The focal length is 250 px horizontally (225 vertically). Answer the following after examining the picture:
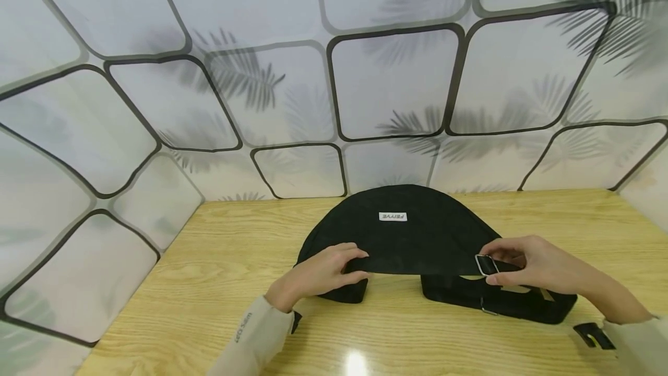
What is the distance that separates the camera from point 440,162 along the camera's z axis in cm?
52.8

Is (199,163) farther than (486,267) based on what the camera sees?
Yes

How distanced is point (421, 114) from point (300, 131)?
0.740 ft

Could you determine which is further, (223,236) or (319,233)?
(223,236)

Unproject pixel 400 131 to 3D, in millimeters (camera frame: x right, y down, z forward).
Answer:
(127, -118, 473)

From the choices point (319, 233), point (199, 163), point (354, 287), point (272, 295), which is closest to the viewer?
point (272, 295)

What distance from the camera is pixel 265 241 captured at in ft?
1.813

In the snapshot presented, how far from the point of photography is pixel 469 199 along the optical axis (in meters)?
0.575

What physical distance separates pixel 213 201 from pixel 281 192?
0.201 metres

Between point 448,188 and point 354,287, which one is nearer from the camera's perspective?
point 354,287

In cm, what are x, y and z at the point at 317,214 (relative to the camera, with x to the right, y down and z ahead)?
(-3.8, 7.2, 59.4)

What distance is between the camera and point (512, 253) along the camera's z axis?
0.374m

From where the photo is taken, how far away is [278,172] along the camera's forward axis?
1.887 feet

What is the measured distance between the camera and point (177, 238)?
0.583m

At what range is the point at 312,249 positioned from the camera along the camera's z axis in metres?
0.493

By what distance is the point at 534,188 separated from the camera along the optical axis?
0.568m

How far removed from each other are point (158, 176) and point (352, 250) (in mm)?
456

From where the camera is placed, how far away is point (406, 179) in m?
0.582

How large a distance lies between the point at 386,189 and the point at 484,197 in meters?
0.220

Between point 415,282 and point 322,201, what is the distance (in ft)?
0.980

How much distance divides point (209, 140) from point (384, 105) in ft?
1.145

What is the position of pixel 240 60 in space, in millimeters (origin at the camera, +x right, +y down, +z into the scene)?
(-143, -219, 388)

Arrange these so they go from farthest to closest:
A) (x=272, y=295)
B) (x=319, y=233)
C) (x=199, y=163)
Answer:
(x=199, y=163), (x=319, y=233), (x=272, y=295)
